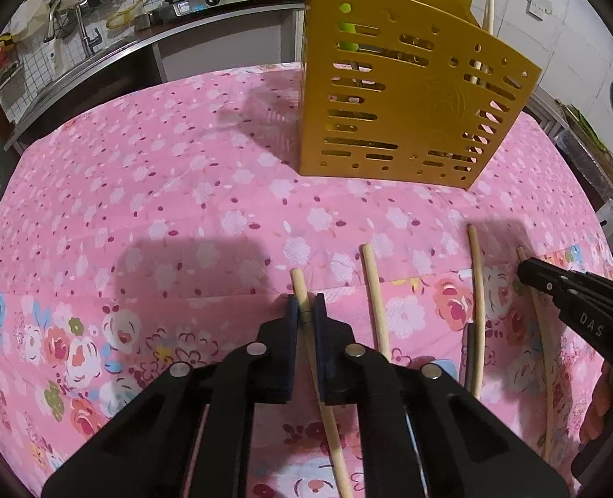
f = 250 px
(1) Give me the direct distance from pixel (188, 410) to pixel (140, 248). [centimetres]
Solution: 11.6
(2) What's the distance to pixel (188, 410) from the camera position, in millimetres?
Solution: 56
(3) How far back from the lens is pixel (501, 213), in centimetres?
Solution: 17.0
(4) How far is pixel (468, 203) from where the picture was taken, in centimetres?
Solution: 17.0
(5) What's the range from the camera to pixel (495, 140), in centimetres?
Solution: 13.0
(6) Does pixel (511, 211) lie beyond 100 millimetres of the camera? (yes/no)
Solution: Yes.
